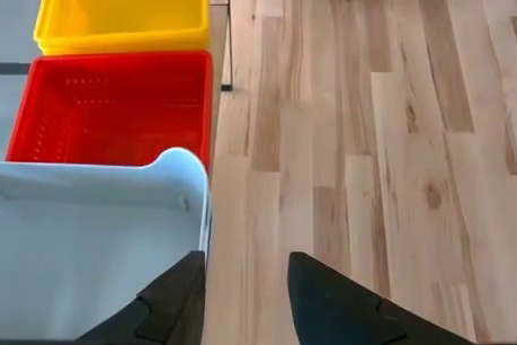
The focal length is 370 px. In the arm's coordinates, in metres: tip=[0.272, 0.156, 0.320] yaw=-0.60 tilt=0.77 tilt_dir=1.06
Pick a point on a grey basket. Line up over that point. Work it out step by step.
Grey basket: at (27, 241)
Going straight down, the gripper lands at: (257, 342)
Gap right in the picture ≈ -0.188 m
Gap up in the picture ≈ 0.070 m
Picture right, in the arm's axes = (cos(yaw), sin(yaw)) = (cos(-0.60), sin(-0.60)) = (0.825, -0.565)
Picture up, in the arm's axes = (-sin(yaw), cos(yaw)) = (0.565, 0.825)
Move = gap right * picture right + gap up * picture up = -0.188 * (0.825, -0.565) + 0.070 * (0.565, 0.825) = (-0.116, 0.164) m
Goal = tip + move = (0.272, 0.156) + (-0.116, 0.164) = (0.156, 0.320) m
Length of the move = sqrt((-0.116)^2 + 0.164^2) = 0.201 m
Lined up before moving (within 0.02 m)? 0.201 >= 0.02, so no
